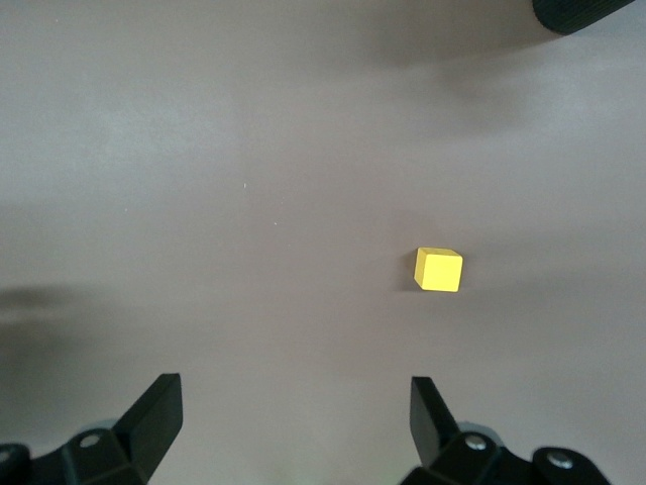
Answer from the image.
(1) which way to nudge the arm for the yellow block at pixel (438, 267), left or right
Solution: The answer is right.
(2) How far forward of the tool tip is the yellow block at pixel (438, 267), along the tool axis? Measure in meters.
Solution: Looks like 0.351 meters.
